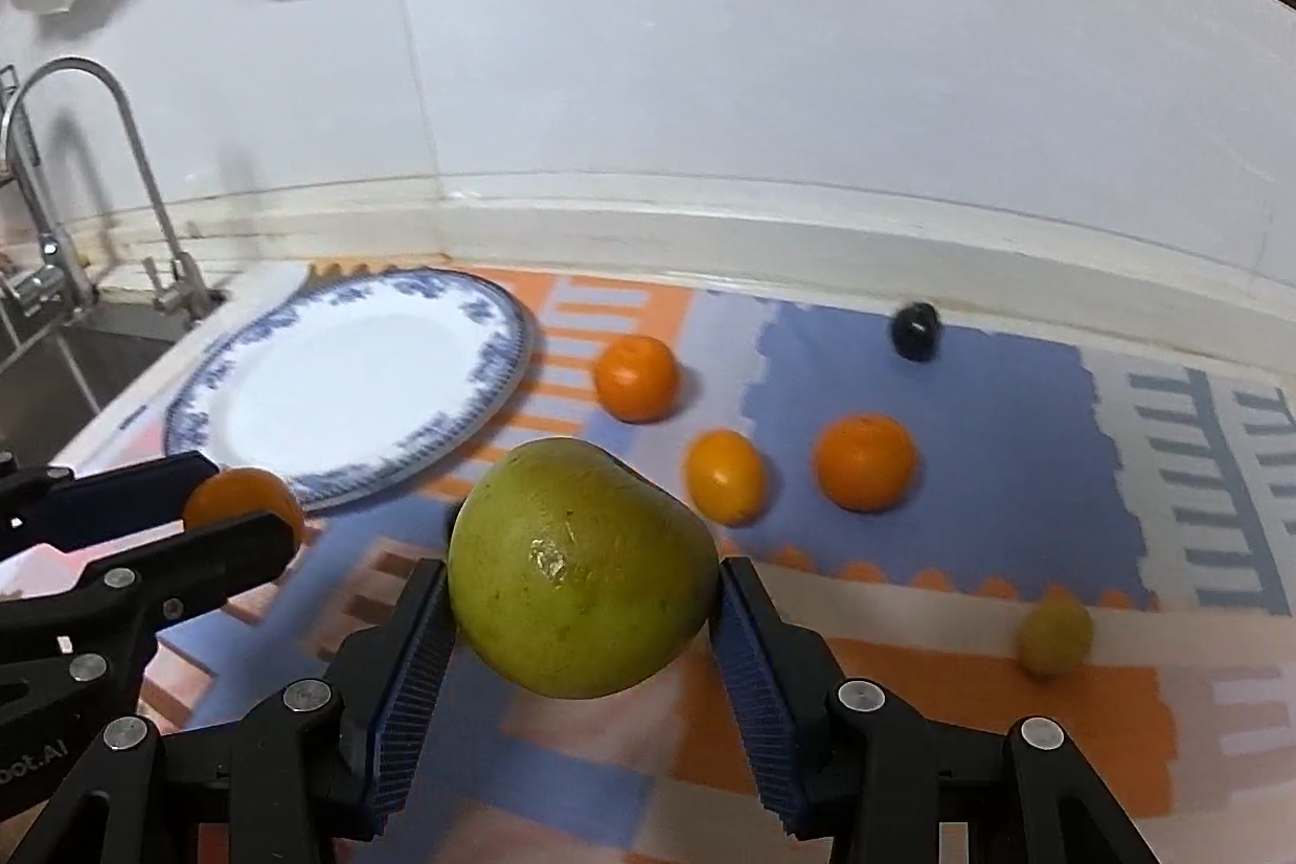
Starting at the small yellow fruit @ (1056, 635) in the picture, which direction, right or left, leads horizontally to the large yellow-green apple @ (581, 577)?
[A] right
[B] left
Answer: B
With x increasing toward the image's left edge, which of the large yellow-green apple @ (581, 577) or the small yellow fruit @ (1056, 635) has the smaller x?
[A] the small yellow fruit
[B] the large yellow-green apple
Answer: A
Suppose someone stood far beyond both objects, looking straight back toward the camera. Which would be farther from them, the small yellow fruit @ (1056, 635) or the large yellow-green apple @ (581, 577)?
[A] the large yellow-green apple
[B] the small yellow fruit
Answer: A
